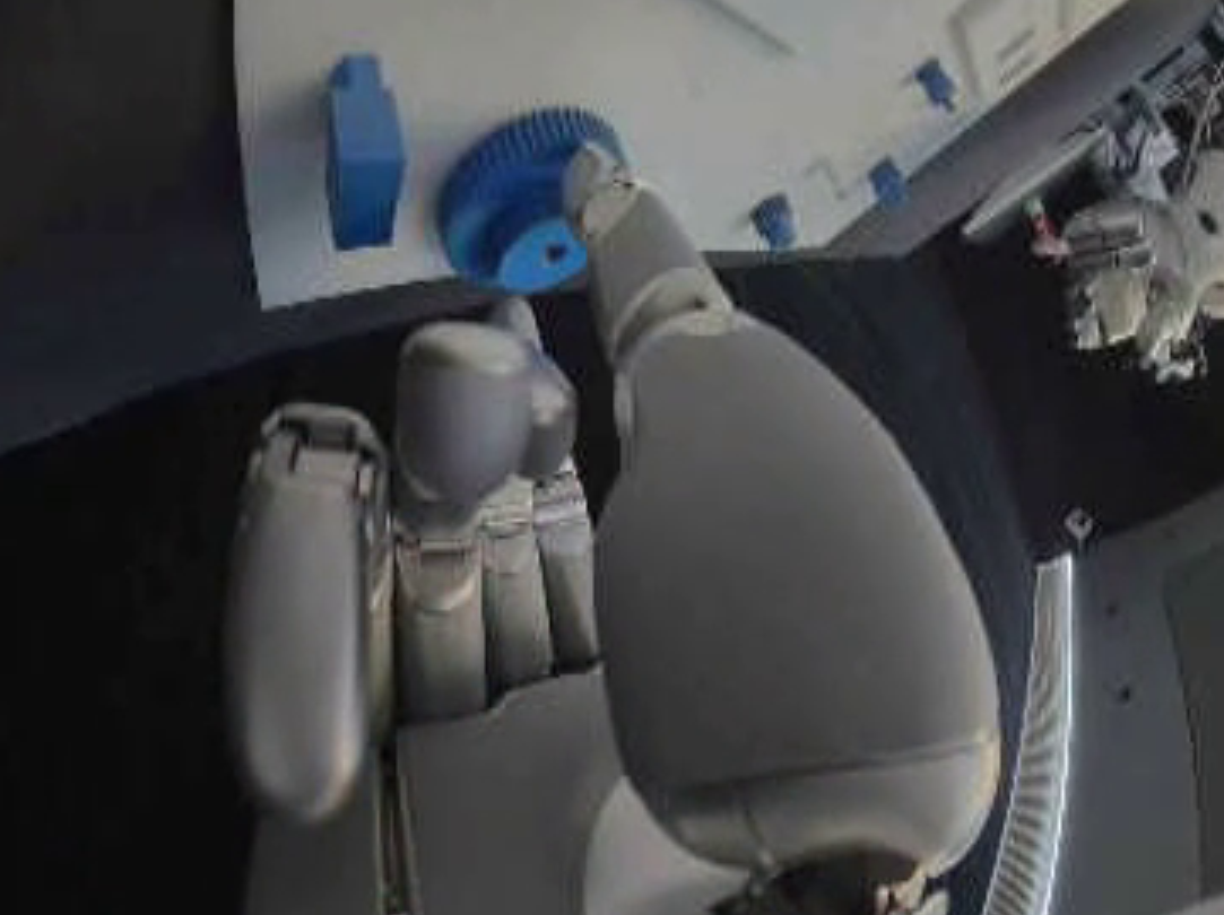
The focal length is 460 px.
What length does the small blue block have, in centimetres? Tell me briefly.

3.2 centimeters end to end.

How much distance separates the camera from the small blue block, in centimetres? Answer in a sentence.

Its depth is about 6.5 centimeters.

